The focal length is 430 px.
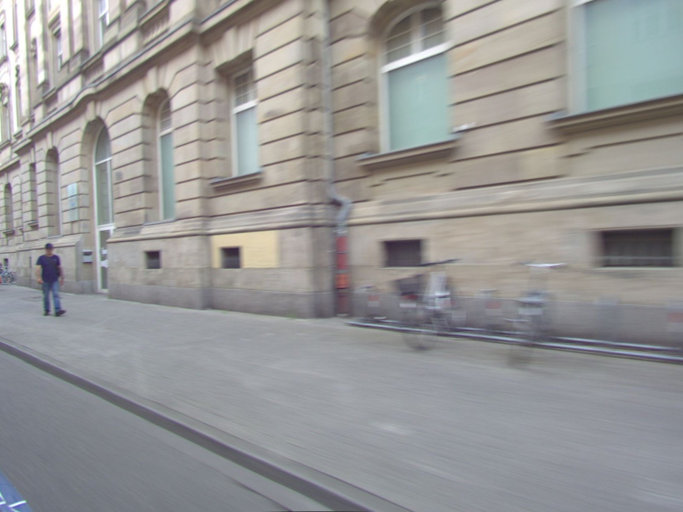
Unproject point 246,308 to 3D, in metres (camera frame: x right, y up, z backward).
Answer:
(-2.07, -1.12, -9.16)

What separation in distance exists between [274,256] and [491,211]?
167 inches

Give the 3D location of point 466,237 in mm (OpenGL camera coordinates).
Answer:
(1973, 281, -6851)

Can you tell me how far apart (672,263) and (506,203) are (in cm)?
212

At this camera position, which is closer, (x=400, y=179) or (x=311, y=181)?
(x=400, y=179)

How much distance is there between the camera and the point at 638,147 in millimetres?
5740

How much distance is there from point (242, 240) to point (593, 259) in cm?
655

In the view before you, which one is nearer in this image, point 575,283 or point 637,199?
point 637,199

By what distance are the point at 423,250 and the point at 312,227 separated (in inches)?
82.2

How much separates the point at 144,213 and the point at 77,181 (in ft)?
17.1

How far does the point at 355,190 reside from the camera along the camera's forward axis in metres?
8.45

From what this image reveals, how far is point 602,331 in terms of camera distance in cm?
573

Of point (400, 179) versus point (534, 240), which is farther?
point (400, 179)

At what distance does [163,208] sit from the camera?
12353 mm

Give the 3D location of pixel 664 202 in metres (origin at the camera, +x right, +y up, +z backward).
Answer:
(3.85, 0.62, -5.30)

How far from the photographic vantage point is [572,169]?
244 inches

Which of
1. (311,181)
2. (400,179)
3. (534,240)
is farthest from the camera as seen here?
(311,181)

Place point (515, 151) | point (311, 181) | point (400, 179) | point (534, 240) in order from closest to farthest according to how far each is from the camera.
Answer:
point (534, 240) → point (515, 151) → point (400, 179) → point (311, 181)

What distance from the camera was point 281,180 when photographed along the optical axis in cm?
881

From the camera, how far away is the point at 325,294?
806cm

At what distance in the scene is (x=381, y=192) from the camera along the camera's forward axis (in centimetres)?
817

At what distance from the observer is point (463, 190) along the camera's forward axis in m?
7.15

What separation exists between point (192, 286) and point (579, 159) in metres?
8.25
